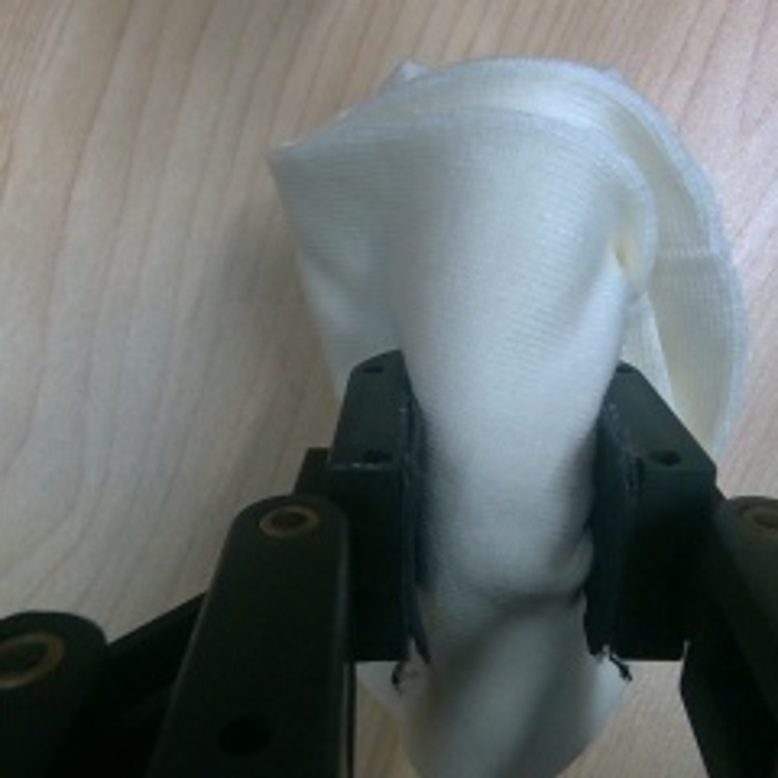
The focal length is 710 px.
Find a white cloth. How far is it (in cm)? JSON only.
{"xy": [497, 199], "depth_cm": 8.7}
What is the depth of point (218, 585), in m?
0.064
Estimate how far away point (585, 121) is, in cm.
9.0
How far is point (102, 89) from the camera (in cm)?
14.0
